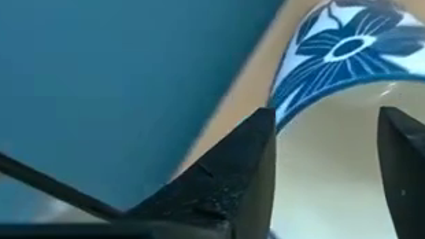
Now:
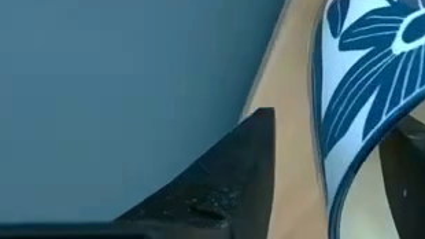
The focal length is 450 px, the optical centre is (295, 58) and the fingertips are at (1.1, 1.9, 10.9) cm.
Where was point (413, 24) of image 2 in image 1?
[344, 44]
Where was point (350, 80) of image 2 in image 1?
[288, 74]
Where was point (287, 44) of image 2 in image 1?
[267, 51]
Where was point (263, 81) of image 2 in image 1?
[243, 77]
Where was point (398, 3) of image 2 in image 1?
[344, 28]
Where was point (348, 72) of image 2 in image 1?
[294, 69]
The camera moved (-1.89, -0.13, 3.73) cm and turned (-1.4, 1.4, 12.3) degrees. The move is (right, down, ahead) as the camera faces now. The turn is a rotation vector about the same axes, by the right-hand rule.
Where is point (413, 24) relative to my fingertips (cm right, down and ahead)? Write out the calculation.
Same point in image 1: (344, 44)
Lens distortion: small
Corrected for the turn = (344, 44) rotated by (1.4, -1.4, -12.3) degrees = (328, 24)
Disparity in x = 328 − 413 = -85 px
Pixels from centre = 328 − 295 = 33 px
Depth = (focal length × move right − pixels from centre × move ahead) / disparity = (450 × (-1.89) − 33 × 3.73) / (-85) = (-850.5 − 123.09) / (-85) = -973.59 / (-85) = 11.5 cm
Right of the camera = (x − centre x) × depth / focal length = (413 − 295) × 11.5 / 450 = 3.0 cm
Down from the camera = (y − centre y) × depth / focal length = (24 − 58) × 11.5 / 450 = -0.9 cm
Offset = (right, down, depth) − fingertips = (3.0, -0.9, 11.5) − (1.1, 1.9, 10.9) = (1.9, -2.8, 0.6) cm
Between the fingers? no
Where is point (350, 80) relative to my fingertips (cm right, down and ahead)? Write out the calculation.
Same point in image 1: (288, 74)
Lens distortion: small
Corrected for the turn = (288, 74) rotated by (1.4, -1.4, -12.3) degrees = (279, 65)
Disparity in x = 279 − 350 = -71 px
Pixels from centre = 279 − 295 = -16 px
Depth = (focal length × move right − pixels from centre × move ahead) / disparity = (450 × (-1.89) − (-16) × 3.73) / (-71) = (-850.5 − (-59.68)) / (-71) = -790.82 / (-71) = 11.1 cm
Right of the camera = (x − centre x) × depth / focal length = (350 − 295) × 11.1 / 450 = 1.4 cm
Down from the camera = (y − centre y) × depth / focal length = (80 − 58) × 11.1 / 450 = 0.5 cm
Offset = (right, down, depth) − fingertips = (1.4, 0.5, 11.1) − (1.1, 1.9, 10.9) = (0.3, -1.4, 0.2) cm
Between the fingers? maybe
